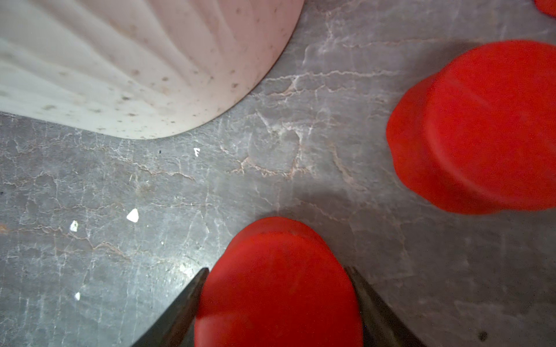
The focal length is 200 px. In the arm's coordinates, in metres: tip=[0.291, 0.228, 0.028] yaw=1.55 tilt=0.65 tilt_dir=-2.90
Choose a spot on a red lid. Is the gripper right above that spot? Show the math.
Red lid: at (279, 294)
Going straight down, the gripper lands at: (276, 280)
Error right in the image ~ 0.006 m
Error up in the image ~ 0.004 m
Image right, in the arm's axes = (cos(yaw), sin(yaw)) = (cos(1.55), sin(1.55)) = (0.021, 1.000)
Image up, in the arm's axes = (-sin(yaw), cos(yaw)) = (-1.000, 0.021)
Move = error right * image right + error up * image up = 0.006 * (0.021, 1.000) + 0.004 * (-1.000, 0.021) = (-0.004, 0.006) m
Target = tip + move = (0.291, 0.228) + (-0.004, 0.006) = (0.287, 0.234) m
Distance to move = sqrt((-0.004)**2 + 0.006**2) = 0.007 m
Lined up (within 0.02 m)? 0.007 < 0.02, so yes
